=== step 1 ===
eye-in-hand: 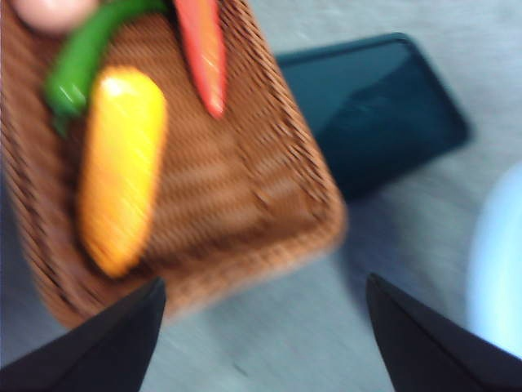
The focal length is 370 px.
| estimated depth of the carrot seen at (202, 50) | 30.7 cm. |
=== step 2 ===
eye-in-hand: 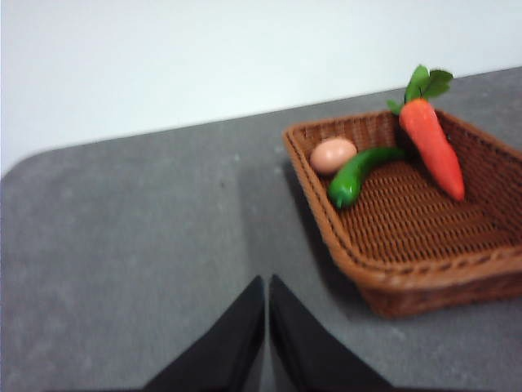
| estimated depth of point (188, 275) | 33.7 cm. |
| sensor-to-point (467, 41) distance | 77.1 cm. |
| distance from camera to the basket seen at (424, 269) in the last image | 21.5 cm. |
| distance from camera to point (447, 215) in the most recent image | 34.9 cm. |
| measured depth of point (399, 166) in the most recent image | 44.4 cm. |
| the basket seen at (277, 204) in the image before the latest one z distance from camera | 30.1 cm. |
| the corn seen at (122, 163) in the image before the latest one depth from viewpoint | 23.7 cm. |
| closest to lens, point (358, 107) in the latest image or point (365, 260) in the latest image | Point (365, 260) in the latest image. |
